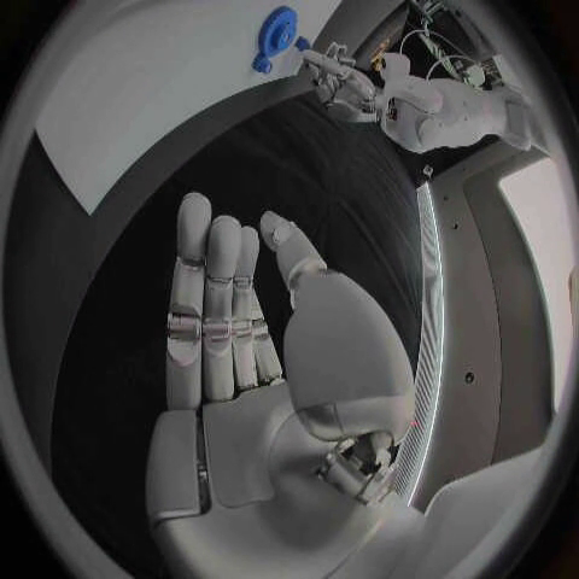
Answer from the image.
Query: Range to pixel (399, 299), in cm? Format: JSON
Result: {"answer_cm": 111.6}
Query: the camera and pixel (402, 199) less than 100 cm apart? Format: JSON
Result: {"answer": false}
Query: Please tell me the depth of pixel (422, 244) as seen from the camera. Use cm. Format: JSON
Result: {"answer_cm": 158.2}
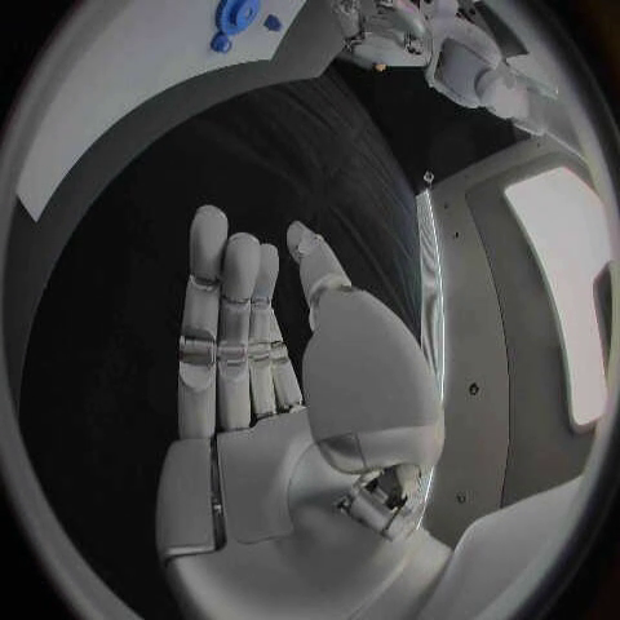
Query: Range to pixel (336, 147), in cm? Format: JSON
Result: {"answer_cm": 105.8}
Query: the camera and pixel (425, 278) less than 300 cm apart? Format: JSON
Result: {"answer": true}
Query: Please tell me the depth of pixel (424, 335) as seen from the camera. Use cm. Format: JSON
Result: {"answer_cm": 145.0}
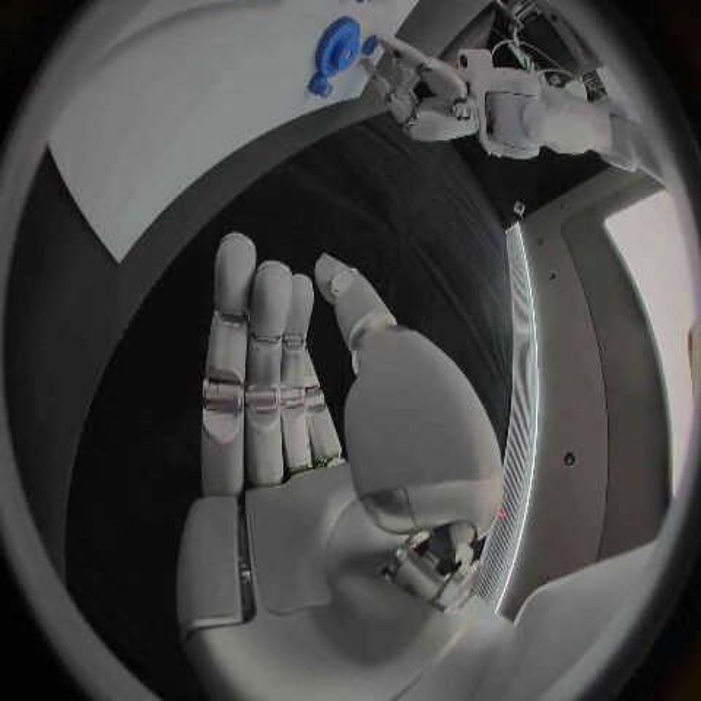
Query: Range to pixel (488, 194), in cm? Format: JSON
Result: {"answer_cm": 180.9}
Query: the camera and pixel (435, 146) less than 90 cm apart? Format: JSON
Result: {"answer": false}
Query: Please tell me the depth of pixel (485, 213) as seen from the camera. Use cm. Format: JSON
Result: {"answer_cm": 159.7}
